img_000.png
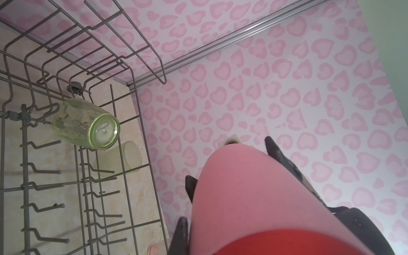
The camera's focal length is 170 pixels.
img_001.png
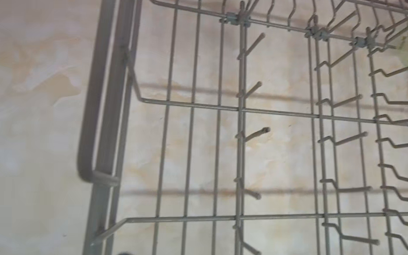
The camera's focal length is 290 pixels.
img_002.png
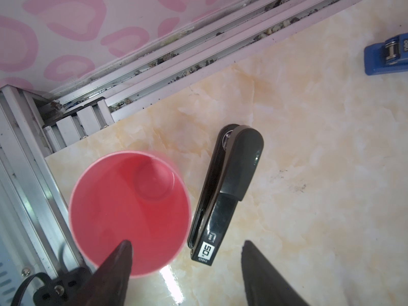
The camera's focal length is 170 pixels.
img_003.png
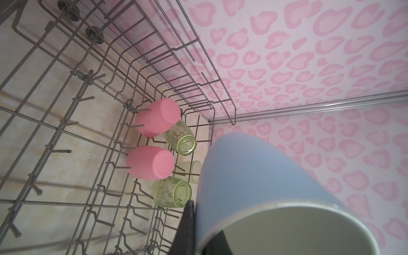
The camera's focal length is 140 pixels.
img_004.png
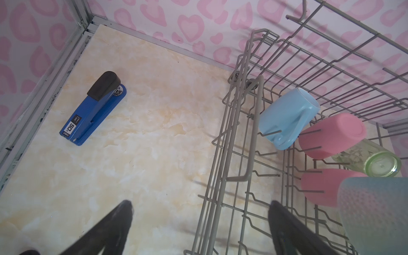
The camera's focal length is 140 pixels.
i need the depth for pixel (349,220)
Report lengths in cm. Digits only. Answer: 14.4
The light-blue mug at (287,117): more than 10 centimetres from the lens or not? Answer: yep
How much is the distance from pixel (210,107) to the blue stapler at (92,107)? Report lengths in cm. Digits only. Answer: 26.6
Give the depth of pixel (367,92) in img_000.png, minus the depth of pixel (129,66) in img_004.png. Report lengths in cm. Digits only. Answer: 30.9
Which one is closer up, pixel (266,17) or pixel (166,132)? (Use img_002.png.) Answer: pixel (166,132)
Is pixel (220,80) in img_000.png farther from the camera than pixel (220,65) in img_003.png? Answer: yep
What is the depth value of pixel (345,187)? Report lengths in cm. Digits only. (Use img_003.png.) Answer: 55.8
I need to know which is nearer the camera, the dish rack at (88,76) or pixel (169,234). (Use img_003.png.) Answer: dish rack at (88,76)
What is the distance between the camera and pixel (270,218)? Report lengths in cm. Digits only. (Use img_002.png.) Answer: 23.1
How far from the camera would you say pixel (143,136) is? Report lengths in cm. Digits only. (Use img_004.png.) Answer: 32.7
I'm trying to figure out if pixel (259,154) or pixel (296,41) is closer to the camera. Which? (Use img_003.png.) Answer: pixel (259,154)
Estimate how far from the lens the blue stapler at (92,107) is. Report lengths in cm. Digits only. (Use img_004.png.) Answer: 27.3
